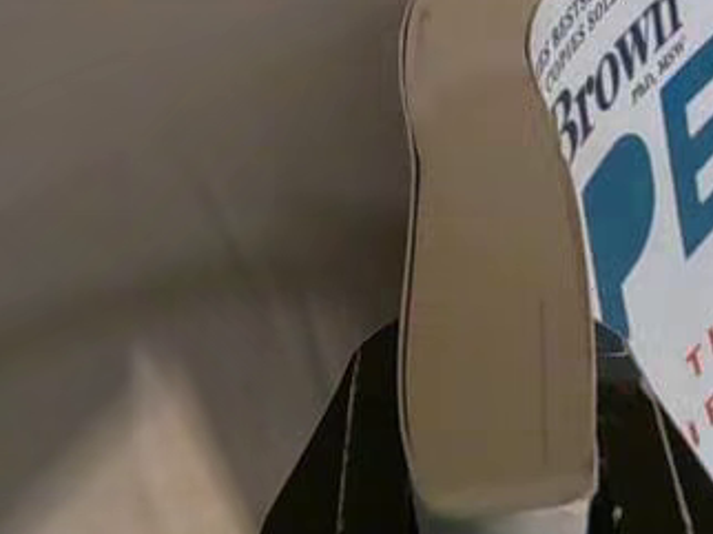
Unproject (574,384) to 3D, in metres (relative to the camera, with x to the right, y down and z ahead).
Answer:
(0.016, 0.009, 0.067)

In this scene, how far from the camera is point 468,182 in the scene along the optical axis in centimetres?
7.9

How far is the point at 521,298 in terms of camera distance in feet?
0.234

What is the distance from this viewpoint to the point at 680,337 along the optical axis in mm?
149

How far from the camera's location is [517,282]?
7.2 centimetres

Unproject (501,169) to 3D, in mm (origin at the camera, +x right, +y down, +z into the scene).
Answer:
(13, -9, 79)

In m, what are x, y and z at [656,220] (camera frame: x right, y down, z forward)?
(0.047, -0.007, 0.141)

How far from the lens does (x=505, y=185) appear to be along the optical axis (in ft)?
0.257

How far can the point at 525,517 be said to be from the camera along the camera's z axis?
6.3cm

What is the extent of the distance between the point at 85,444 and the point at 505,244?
0.060m

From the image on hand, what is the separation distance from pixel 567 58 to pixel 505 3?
0.68 inches

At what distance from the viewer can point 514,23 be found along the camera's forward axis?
0.096 m

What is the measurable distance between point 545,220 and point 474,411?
0.018 meters

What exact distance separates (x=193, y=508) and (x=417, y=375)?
0.058 m

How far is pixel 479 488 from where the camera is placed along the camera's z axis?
0.063m

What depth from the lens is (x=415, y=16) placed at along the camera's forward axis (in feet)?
0.311
